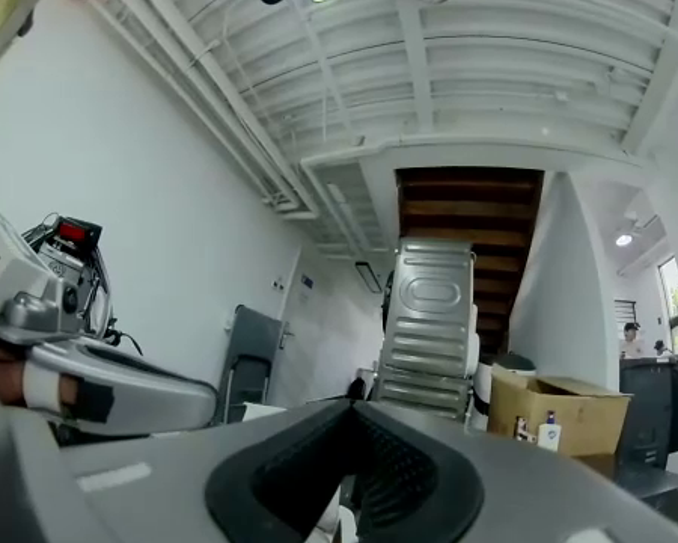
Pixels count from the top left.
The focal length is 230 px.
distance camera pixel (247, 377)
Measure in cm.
187.8 centimeters.
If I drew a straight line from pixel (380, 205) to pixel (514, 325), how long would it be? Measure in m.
1.981 meters.
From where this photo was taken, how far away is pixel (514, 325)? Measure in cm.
209.4 centimeters.
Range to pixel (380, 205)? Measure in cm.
222.4 centimeters.
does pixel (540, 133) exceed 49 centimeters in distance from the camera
Yes.
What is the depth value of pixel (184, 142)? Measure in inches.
60.4 inches.
